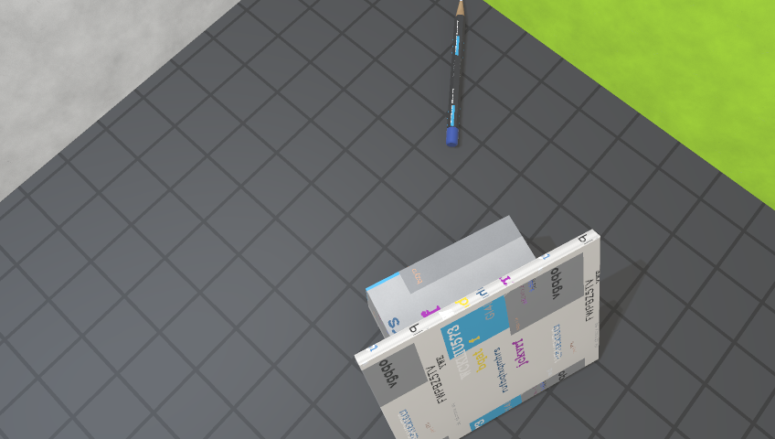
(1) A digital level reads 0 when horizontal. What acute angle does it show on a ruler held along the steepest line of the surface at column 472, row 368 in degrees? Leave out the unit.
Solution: 58
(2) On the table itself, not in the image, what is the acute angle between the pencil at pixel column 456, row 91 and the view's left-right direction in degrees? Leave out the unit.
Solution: 85
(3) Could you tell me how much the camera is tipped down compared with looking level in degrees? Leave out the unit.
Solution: 72
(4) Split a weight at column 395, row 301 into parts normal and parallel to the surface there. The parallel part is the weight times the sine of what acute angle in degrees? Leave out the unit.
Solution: 0
